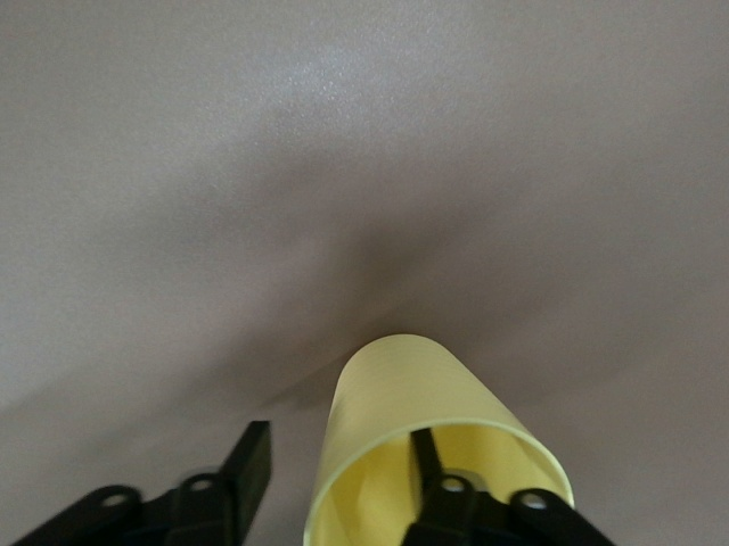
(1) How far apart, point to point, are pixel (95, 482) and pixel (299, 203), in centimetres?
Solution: 16.2 centimetres
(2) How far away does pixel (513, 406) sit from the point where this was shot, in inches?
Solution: 8.3 inches
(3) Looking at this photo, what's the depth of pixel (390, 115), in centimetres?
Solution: 17.3 centimetres
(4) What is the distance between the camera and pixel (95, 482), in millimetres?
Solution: 204 millimetres
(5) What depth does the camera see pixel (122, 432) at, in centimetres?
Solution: 19.9 centimetres
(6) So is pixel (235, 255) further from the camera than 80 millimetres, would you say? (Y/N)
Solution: Y
